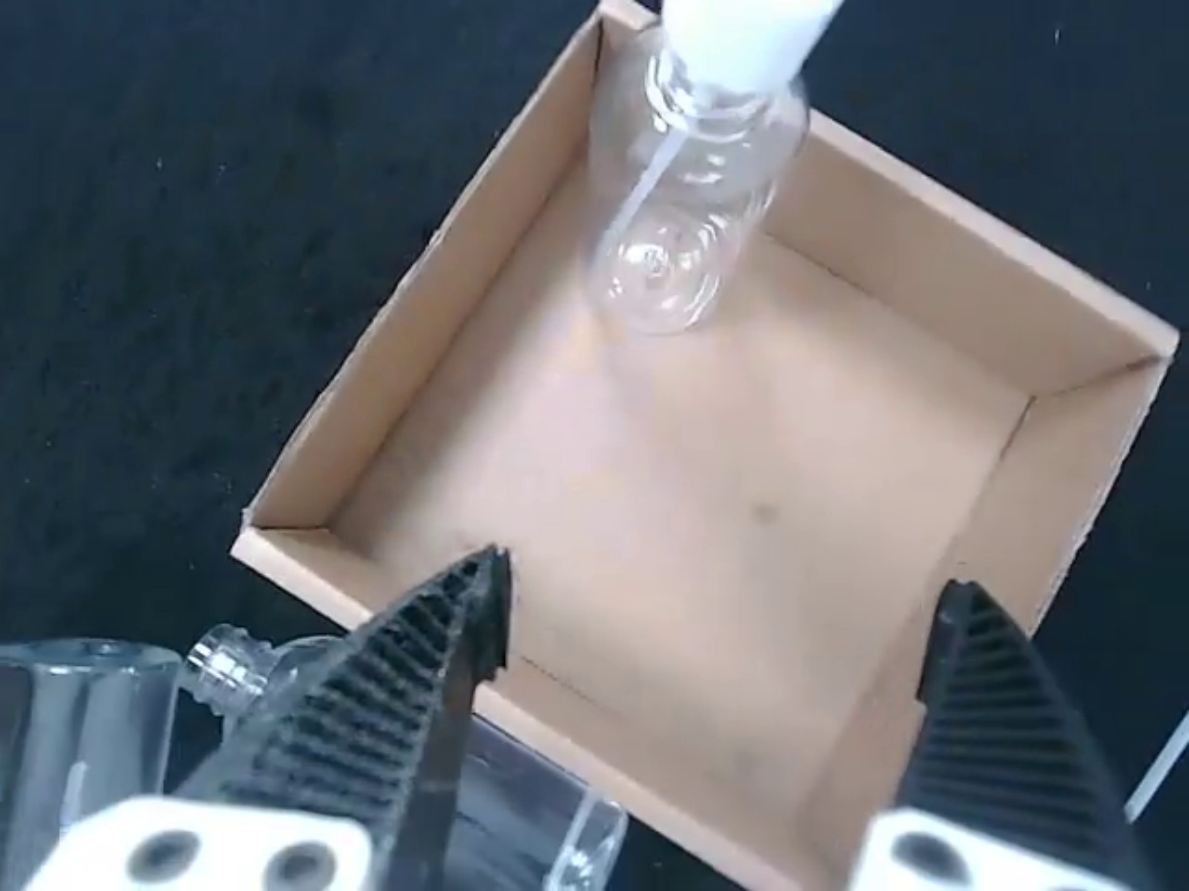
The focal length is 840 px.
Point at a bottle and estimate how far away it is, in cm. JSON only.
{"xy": [699, 119], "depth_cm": 15.0}
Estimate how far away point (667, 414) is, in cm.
23.6
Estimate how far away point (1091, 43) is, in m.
0.247
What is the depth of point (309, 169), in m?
0.244
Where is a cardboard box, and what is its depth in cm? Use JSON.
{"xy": [736, 505], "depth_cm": 23.3}
